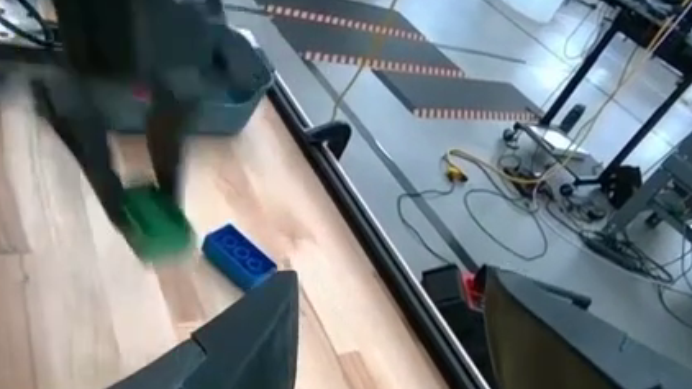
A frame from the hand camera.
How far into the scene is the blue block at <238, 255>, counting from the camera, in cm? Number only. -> 47.7
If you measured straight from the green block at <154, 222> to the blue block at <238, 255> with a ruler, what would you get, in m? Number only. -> 0.161
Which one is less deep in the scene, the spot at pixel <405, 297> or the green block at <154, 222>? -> green block at <154, 222>
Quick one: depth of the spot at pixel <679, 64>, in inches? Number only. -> 114.9
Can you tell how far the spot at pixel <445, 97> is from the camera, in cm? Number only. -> 374.4
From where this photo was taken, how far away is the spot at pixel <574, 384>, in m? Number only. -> 0.070
